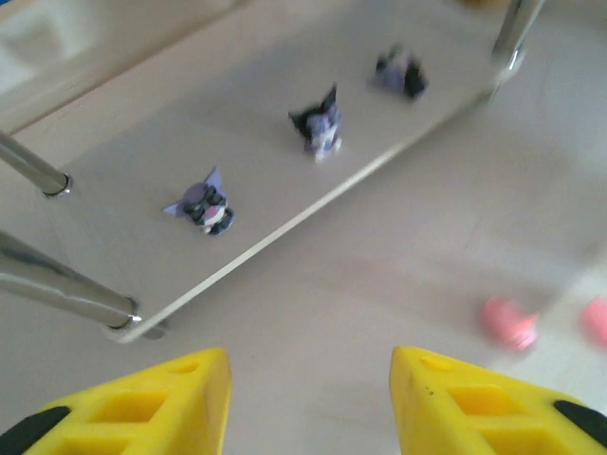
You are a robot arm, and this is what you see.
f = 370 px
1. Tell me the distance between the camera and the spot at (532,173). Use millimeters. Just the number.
407
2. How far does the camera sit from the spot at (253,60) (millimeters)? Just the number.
426
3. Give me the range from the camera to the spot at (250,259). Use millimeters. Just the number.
390
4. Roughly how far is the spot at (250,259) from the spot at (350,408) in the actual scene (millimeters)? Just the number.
170
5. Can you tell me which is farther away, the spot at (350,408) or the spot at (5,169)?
spot at (5,169)
